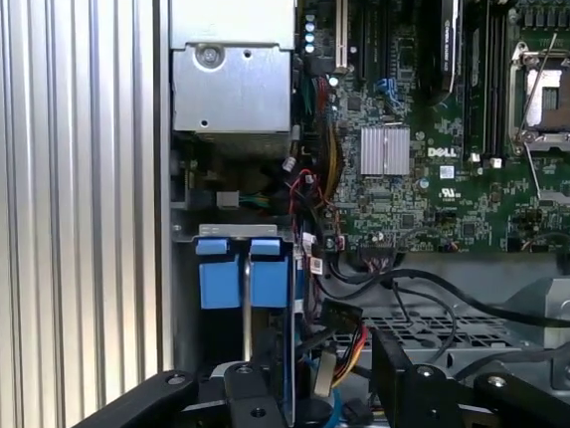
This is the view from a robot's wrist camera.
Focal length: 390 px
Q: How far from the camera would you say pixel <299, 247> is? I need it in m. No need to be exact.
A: about 0.31 m
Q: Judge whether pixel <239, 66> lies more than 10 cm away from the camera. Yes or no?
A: yes
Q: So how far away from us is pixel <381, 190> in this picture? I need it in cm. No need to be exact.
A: about 36 cm
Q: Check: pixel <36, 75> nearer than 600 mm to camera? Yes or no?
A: yes
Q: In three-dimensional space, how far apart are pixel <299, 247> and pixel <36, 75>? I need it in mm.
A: about 299 mm
